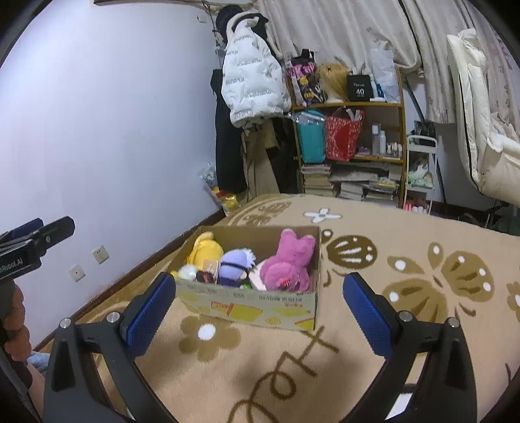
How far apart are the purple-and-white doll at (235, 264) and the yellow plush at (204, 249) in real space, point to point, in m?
0.070 m
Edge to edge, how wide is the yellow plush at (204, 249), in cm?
5.1 cm
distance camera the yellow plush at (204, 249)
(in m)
0.361 m
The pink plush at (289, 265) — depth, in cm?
29.2 cm
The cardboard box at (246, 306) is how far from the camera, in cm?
27.1 cm
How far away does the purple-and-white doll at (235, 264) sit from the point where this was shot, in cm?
33.3 cm
